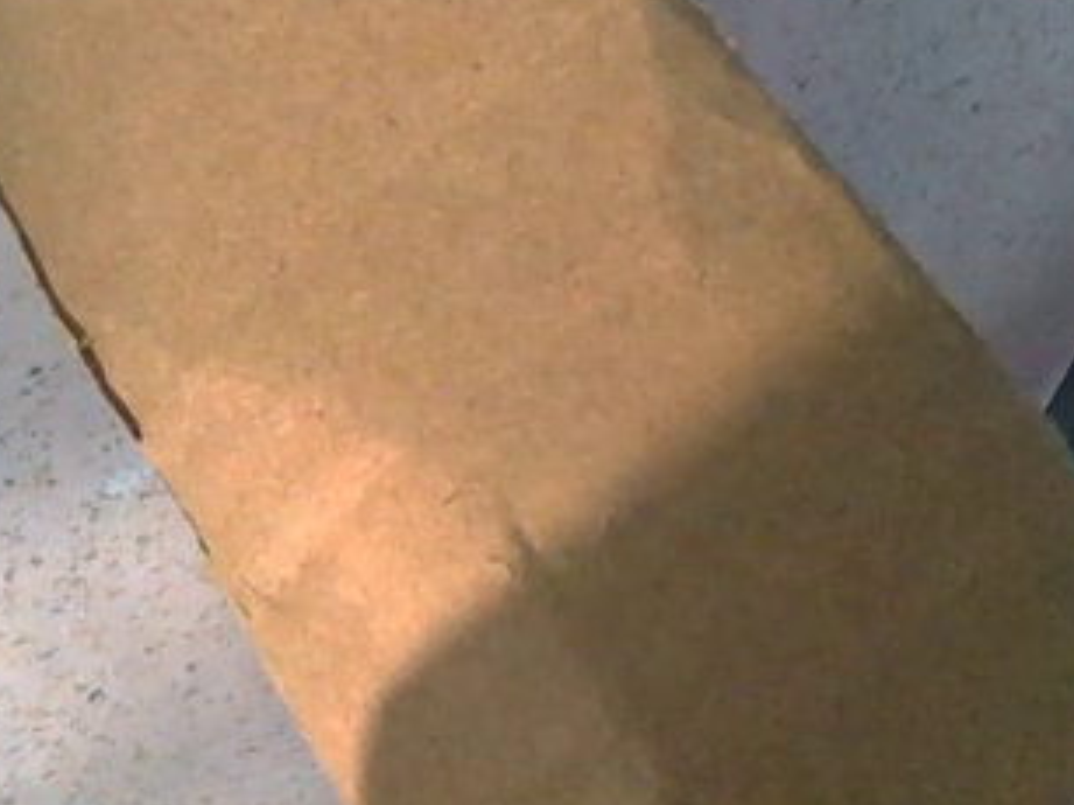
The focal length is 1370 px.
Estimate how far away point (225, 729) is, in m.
0.371
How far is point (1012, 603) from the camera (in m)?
0.089
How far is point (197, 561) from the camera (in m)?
0.301
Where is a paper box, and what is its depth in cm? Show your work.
Position in the image: (564, 495)
Edges: (170, 480), (786, 120)
Size in pixels = sqrt((786 - 170)^2 + (480 - 120)^2) = 713 px
Real size: about 5.6 cm
Depth = focal length * real size / size in pixels = 1370 * 5.6 / 713 = 10.8 cm
